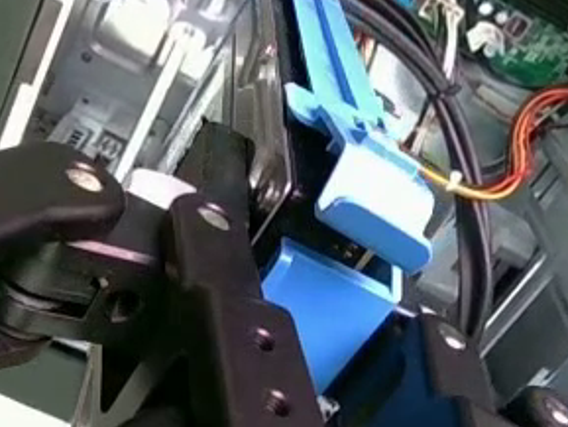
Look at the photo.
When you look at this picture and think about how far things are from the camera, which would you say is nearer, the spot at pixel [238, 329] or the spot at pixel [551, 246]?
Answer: spot at pixel [238, 329]
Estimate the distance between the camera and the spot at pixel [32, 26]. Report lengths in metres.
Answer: 0.249
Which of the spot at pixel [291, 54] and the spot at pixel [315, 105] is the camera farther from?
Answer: spot at pixel [291, 54]
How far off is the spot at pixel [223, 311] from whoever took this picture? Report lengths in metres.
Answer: 0.091
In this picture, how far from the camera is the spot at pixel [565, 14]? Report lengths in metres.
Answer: 0.392
